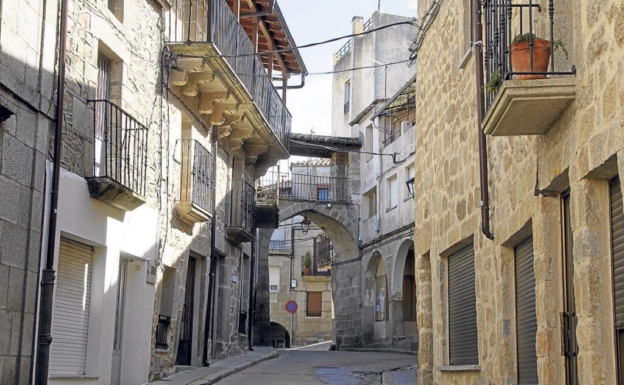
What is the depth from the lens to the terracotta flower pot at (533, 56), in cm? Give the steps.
Opposite edges: (533, 38), (533, 79)
Actual size across the line of sight: about 29.0 cm
Apparent size = 79 - 38 = 41 px
Focal length: about 870 px
Depth = focal length * actual size / apparent size = 870 * 29.0 / 41 = 615.4 cm
